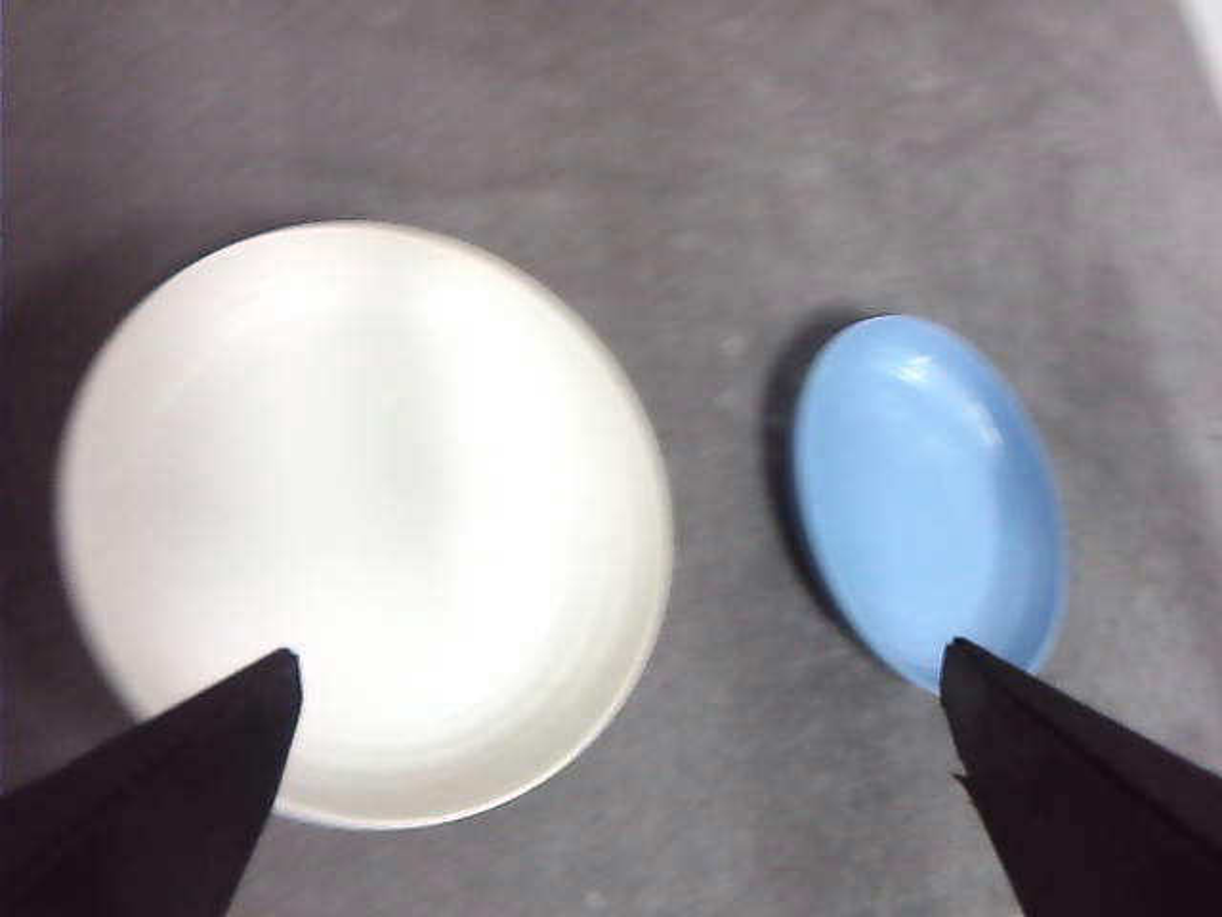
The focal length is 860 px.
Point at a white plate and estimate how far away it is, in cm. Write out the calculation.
Location: (365, 518)
Endpoints: (106, 346), (629, 695)
Apparent size = sqrt((629 - 106)^2 + (695 - 346)^2) = 629 px
Physical size ≈ 20.4 cm
Depth = focal length * physical size / apparent size = 860 * 20.4 / 629 = 27.9 cm
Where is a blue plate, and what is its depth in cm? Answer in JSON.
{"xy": [930, 493], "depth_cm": 46.5}
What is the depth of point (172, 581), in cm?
26.4
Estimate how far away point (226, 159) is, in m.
0.313
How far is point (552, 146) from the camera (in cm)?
39.7
